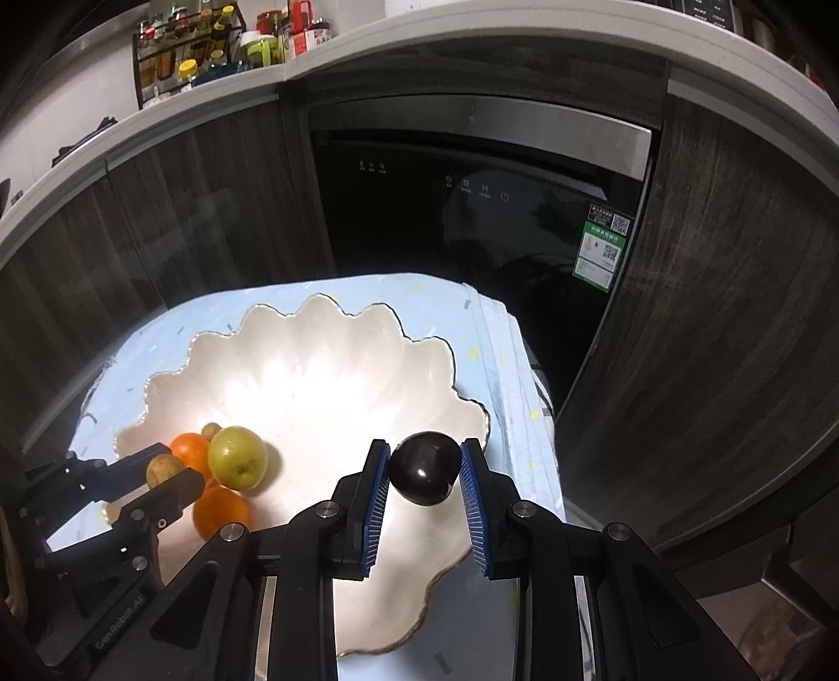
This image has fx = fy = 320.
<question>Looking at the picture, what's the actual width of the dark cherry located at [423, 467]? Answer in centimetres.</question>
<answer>Around 2.4 cm</answer>
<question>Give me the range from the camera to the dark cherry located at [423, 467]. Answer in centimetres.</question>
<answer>Around 10.5 cm</answer>
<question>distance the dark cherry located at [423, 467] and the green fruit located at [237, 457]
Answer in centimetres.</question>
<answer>Around 15.1 cm</answer>
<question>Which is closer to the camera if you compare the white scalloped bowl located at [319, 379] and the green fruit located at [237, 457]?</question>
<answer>The green fruit</answer>
